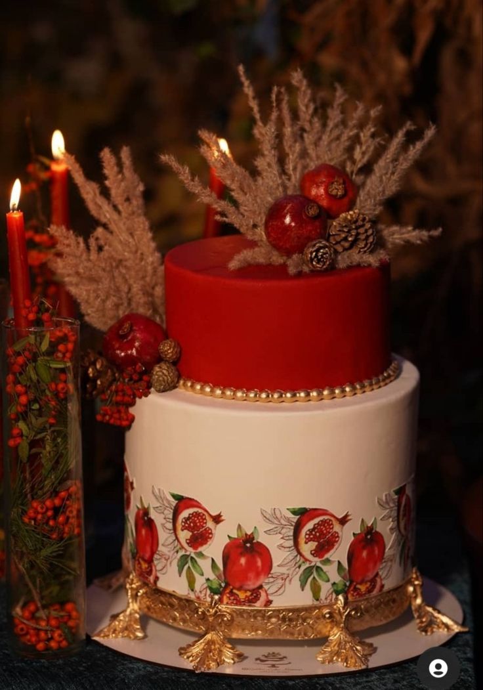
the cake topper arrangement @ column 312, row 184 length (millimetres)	234
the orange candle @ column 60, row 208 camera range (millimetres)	1465
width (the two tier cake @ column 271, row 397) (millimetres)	251
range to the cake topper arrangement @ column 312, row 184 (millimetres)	1377
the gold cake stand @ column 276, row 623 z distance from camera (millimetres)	1359
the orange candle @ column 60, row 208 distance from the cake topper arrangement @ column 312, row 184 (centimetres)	23
